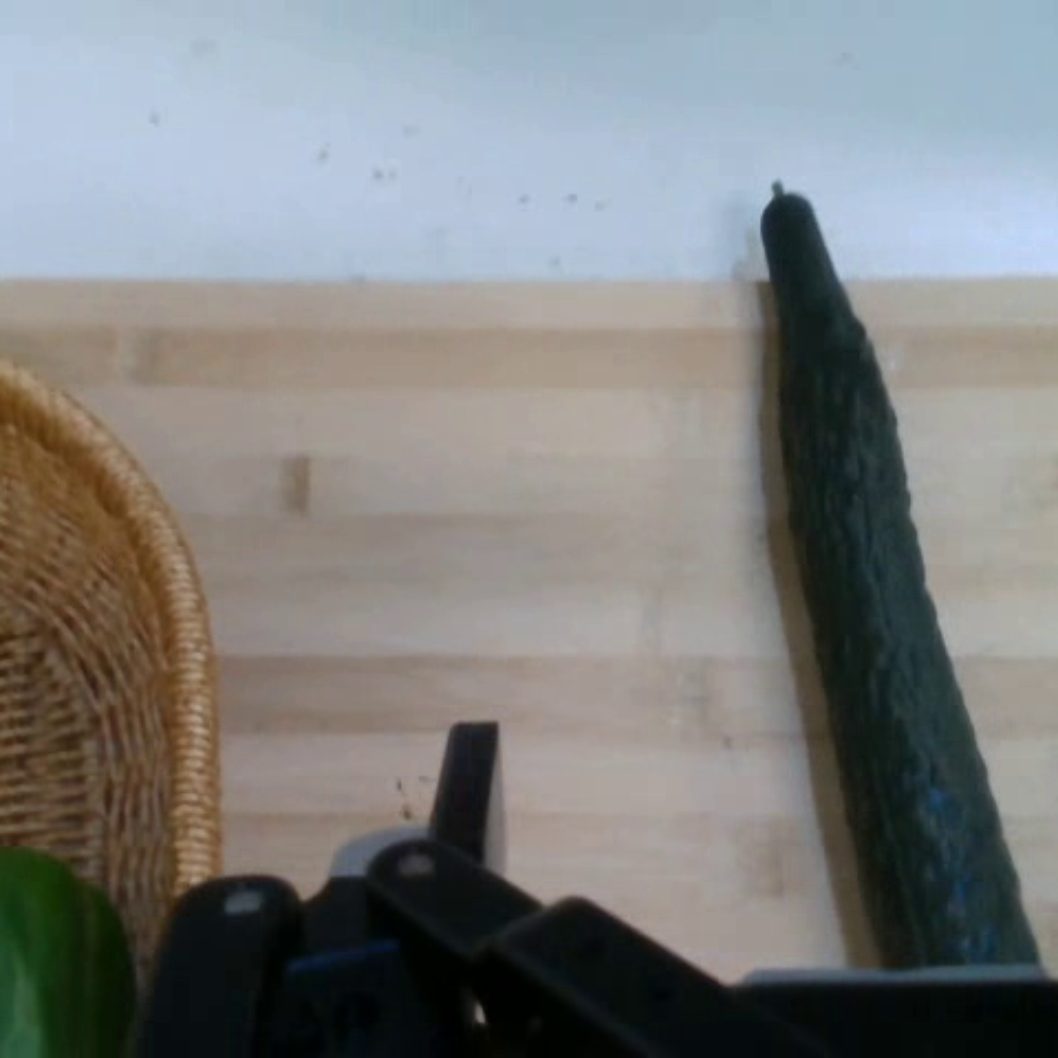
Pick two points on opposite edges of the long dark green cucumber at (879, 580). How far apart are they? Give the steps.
Real span ≈ 3.6 cm
Endpoints: (805, 601), (924, 569)
Span in the image = √((924 - 805)² + (601 - 569)²) = 123 px
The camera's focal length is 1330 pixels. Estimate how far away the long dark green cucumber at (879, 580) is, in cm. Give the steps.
Depth = focal length × real span / span in the image = 1330 × 3.6 / 123 = 38.9 cm
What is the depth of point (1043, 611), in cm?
41.4
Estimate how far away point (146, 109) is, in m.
0.519
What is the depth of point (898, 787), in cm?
36.3
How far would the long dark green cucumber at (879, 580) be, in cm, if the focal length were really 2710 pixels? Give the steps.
Depth = focal length × real span / span in the image = 2710 × 3.6 / 123 = 79.3 cm
